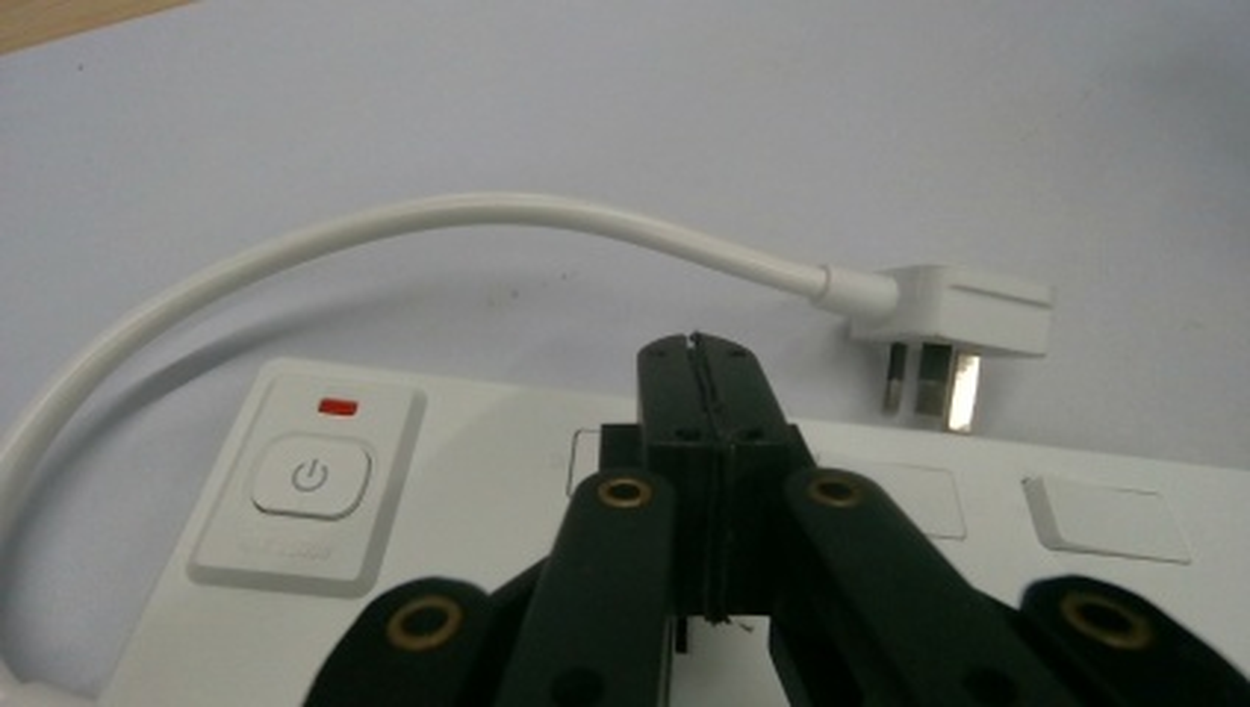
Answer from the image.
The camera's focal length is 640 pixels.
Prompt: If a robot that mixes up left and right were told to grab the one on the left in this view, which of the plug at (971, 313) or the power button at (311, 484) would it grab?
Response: The plug.

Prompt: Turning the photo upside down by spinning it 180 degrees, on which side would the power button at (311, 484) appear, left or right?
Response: Right.

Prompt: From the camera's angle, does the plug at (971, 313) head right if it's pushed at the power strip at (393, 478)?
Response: No.

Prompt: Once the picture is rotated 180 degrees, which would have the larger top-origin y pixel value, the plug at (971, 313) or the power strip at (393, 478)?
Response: The plug.

